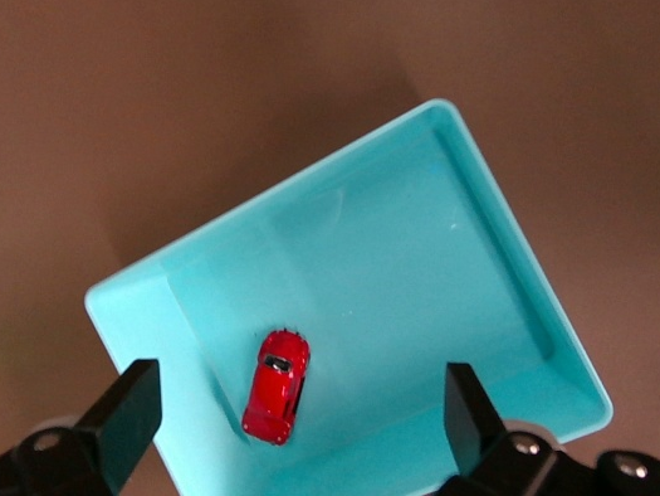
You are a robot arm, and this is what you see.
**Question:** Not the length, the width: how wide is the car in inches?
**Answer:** 1.7 inches

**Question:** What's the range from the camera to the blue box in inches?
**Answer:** 17.3 inches

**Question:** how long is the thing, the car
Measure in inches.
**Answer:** 3.9 inches

